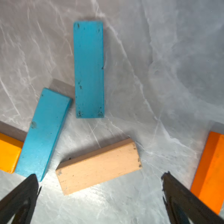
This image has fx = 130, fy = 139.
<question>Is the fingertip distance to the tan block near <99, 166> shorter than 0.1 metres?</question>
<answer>yes</answer>
